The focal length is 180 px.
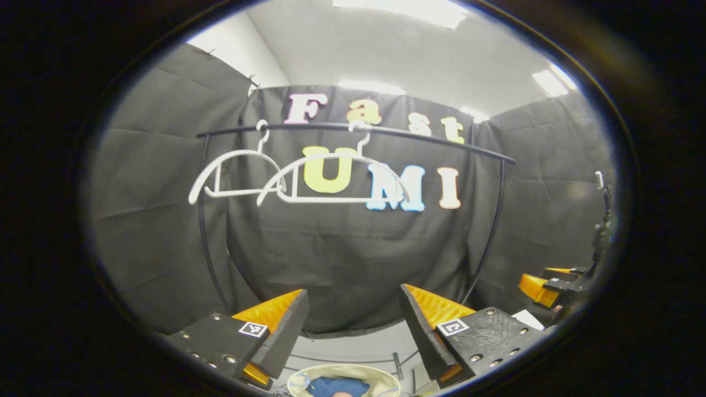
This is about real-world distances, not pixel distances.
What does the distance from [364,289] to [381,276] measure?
0.16 m

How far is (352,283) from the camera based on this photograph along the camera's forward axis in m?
1.00

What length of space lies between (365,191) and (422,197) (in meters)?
0.36

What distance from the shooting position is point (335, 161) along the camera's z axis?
3.629 feet

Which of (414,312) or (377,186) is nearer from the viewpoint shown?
(414,312)

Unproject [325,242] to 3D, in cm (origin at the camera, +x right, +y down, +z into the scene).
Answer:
(-16.6, 27.8, 100.7)

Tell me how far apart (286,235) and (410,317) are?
1.01 m

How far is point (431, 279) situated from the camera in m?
1.02

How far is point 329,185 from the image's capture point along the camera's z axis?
108.7 centimetres

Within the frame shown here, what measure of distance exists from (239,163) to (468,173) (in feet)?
5.16

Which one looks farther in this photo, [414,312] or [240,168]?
[240,168]

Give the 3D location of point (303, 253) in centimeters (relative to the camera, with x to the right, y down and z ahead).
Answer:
(-30.6, 36.4, 100.4)

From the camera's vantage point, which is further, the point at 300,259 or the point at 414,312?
the point at 300,259

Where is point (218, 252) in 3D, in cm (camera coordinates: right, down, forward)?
(-87.3, 37.8, 85.2)

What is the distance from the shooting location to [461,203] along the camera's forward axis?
1.01 meters

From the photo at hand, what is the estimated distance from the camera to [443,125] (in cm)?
104.1

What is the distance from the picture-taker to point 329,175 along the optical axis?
110.2cm

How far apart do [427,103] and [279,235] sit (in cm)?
148.4

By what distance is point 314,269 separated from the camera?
100.1cm

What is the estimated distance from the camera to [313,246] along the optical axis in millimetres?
1007

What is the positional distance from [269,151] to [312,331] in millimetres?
1579
